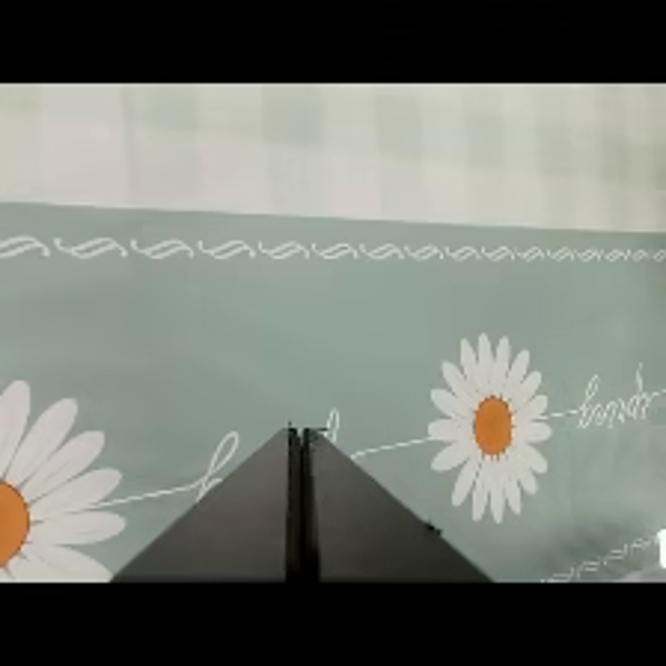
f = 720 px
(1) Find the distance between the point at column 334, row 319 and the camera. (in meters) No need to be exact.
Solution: Looks like 0.40 m.
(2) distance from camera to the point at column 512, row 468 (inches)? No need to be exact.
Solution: About 19 in.
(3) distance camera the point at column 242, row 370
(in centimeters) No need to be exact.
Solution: Around 36 cm.
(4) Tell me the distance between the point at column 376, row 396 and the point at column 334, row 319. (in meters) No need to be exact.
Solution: Close to 0.05 m.
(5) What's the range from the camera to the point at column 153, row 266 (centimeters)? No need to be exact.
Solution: It's roughly 34 cm from the lens.
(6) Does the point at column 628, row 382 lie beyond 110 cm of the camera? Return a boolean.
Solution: False
